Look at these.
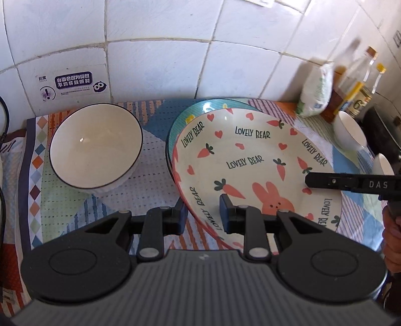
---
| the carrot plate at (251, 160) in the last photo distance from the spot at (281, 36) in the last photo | 9.3 inches. |
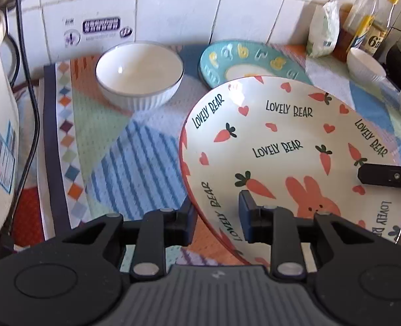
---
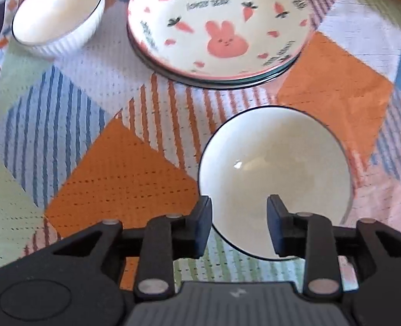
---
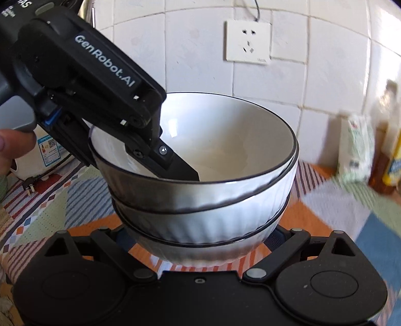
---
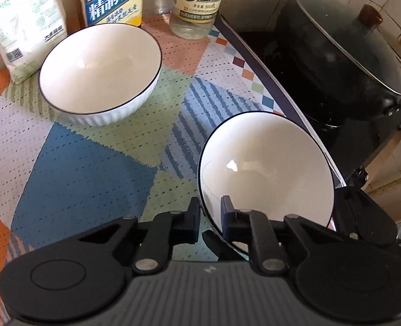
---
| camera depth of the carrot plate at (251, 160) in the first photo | 8.1 inches. |
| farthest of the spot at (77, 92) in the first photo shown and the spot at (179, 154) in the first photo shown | The spot at (77, 92) in the first photo shown. |
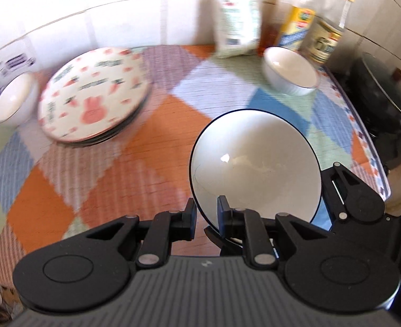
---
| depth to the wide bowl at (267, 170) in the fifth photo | 7.4 inches. |
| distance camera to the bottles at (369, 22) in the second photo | 17.4 inches. |
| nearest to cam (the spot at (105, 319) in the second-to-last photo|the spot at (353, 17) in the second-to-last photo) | The spot at (105, 319) in the second-to-last photo. |
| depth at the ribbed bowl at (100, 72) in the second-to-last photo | 7.7 inches. |
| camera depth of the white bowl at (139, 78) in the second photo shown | 13.1 inches. |
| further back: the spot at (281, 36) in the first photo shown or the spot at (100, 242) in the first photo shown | The spot at (281, 36) in the first photo shown. |
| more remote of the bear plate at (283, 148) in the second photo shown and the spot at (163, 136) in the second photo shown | The spot at (163, 136) in the second photo shown. |
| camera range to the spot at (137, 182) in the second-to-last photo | 7.6 inches. |
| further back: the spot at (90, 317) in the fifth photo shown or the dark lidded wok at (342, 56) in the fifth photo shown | The dark lidded wok at (342, 56) in the fifth photo shown. |
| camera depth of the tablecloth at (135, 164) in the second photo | 11.4 inches. |
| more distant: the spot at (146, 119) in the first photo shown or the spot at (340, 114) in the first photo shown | The spot at (340, 114) in the first photo shown. |
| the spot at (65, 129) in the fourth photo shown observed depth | 4.4 inches. |
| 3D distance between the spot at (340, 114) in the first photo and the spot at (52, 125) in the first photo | 24.6 inches. |
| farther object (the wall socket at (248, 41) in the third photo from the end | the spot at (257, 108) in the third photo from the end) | The wall socket at (248, 41) in the third photo from the end. |
